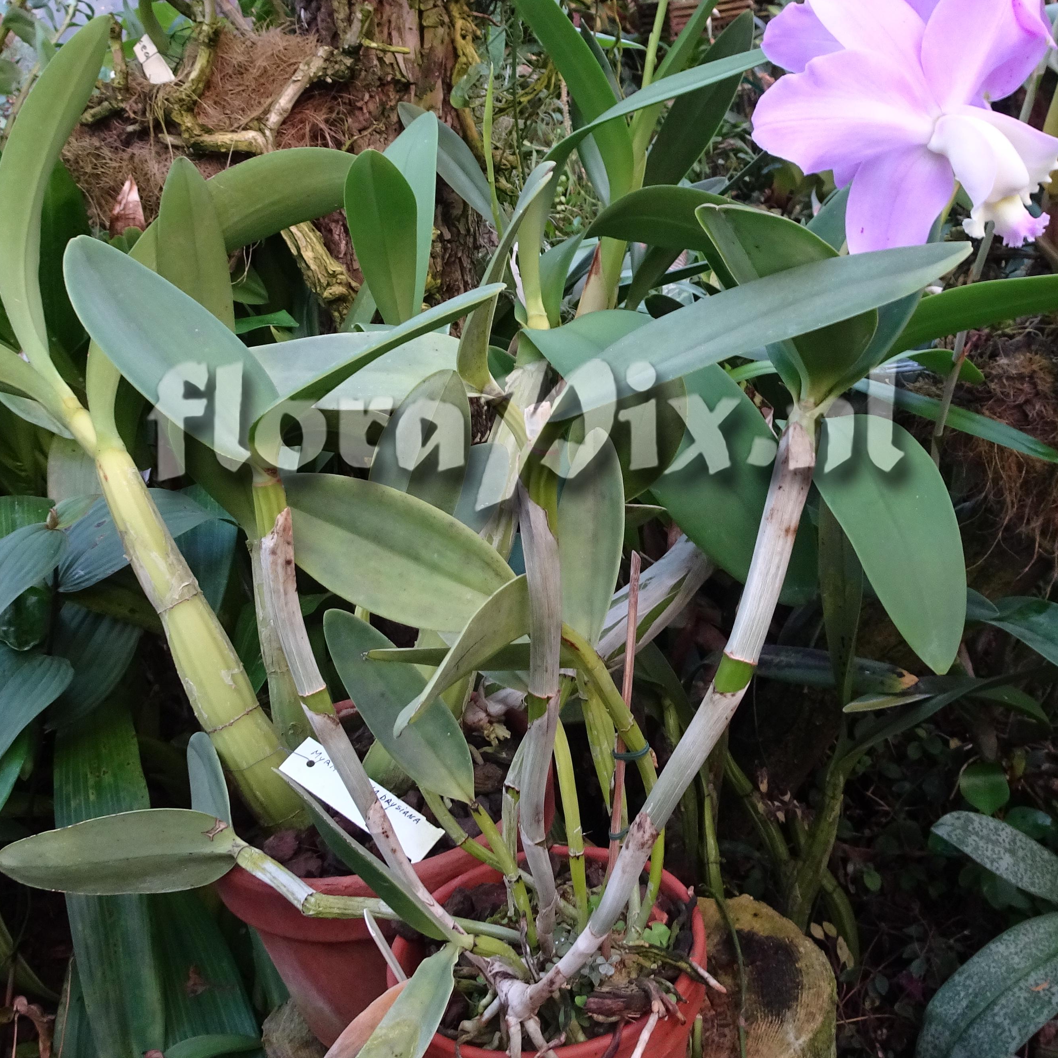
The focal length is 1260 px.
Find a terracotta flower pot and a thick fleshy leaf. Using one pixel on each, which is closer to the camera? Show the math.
Terracotta flower pot: at (332, 946), depth ≈ 53.4 cm
Thick fleshy leaf: at (763, 315), depth ≈ 38.4 cm
Depths: 38.4 < 53.4
Answer: thick fleshy leaf
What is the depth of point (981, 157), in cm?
38.1
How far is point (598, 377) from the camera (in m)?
0.394
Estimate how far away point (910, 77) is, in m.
0.398
